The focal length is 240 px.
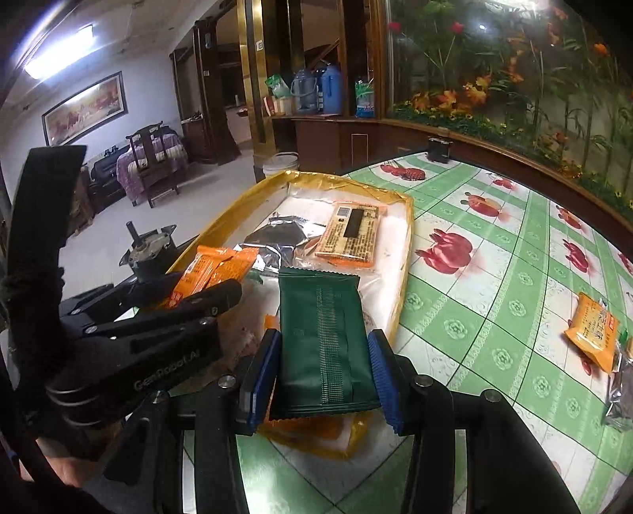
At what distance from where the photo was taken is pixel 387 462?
0.114m

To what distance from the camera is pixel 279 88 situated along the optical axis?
149.7cm

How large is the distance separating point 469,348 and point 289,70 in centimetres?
233.2

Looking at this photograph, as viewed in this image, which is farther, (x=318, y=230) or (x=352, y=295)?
(x=318, y=230)

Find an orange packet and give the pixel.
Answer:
(592,330)

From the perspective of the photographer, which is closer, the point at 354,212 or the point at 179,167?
the point at 354,212

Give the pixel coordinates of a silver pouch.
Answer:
(623, 387)

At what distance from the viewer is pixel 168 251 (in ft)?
0.684

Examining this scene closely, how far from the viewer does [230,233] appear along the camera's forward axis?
0.256 m

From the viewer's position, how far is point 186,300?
0.117 m

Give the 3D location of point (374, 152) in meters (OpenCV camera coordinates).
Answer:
(0.323, -0.758, 1.387)

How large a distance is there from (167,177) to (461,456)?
3580mm

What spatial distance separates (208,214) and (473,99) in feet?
7.225

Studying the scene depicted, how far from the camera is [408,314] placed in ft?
0.656

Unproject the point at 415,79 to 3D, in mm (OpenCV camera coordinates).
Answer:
(527, -1105, 990)

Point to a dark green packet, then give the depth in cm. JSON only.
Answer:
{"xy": [322, 340], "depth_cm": 12.0}

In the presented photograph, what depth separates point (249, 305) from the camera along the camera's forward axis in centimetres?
20.2

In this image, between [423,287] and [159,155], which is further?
[159,155]

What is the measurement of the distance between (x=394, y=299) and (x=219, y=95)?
156.86 inches

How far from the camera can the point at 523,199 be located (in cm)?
38.1
